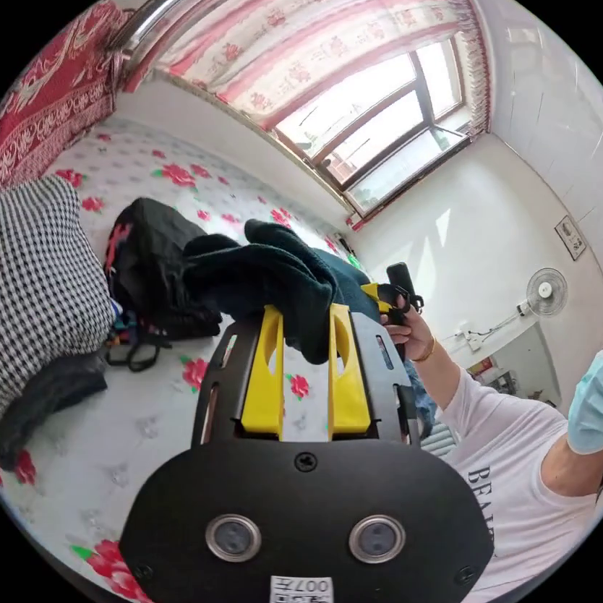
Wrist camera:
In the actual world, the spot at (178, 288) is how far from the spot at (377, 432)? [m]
approximately 0.411 meters
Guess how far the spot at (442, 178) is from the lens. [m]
approximately 1.592 meters
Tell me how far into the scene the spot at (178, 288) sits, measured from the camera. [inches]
approximately 14.2 inches
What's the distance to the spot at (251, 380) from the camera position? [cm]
approximately 7.5 centimeters
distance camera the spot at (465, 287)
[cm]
approximately 157.8 centimeters
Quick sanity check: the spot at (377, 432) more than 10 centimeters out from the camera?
no
